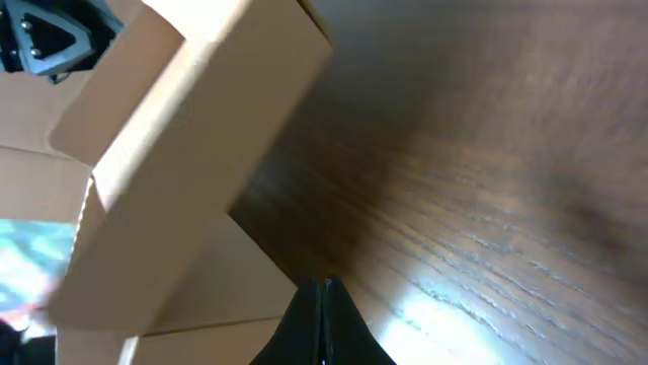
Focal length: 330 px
Query: Point <362, 293> vs point <594, 263>: is the first one nearer the camera?
1. No 2. Yes
Result: 1.
Query: Please estimate how far point <152, 199> lies from point <476, 211>.
1. 126 mm 2. 248 mm
Result: 1.
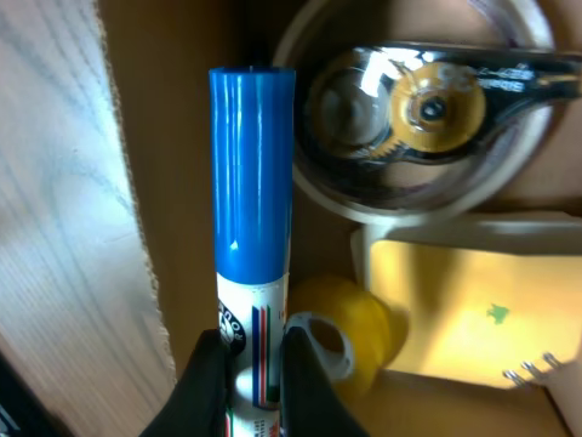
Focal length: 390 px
Query: Point <157, 403> vs point <501, 28>: is the first one nearer the camera?
1. No 2. Yes
Result: 1.
Query: Please estimate how far point <410, 267> lies from point <474, 61>.
1. 37 mm 2. 77 mm 3. 112 mm 4. 53 mm
Result: 2.
